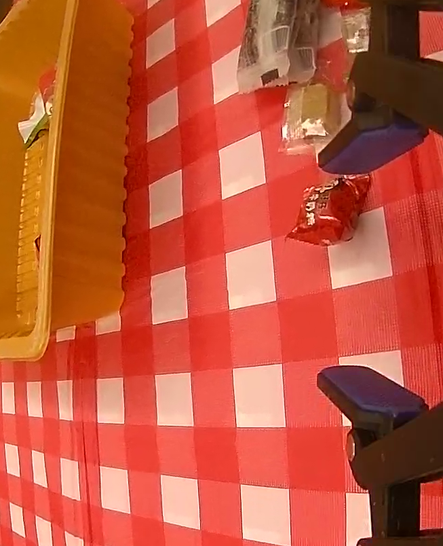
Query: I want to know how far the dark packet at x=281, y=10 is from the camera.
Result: about 20.0 cm
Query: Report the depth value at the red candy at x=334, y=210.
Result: about 18.0 cm
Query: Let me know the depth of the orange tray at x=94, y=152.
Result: about 27.7 cm
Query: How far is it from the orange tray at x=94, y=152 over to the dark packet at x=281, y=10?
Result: about 13.4 cm
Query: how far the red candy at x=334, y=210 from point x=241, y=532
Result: about 15.2 cm
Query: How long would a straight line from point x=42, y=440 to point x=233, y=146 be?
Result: about 25.3 cm
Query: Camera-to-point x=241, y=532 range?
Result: about 21.6 cm
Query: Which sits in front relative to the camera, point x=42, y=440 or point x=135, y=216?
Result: point x=135, y=216
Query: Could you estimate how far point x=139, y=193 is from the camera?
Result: about 29.5 cm
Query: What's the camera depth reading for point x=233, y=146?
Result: about 24.8 cm
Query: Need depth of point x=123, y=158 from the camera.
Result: about 30.2 cm
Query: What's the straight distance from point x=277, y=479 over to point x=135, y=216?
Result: about 16.9 cm
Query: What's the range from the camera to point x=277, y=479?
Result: about 20.7 cm
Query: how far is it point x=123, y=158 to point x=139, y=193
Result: about 2.7 cm
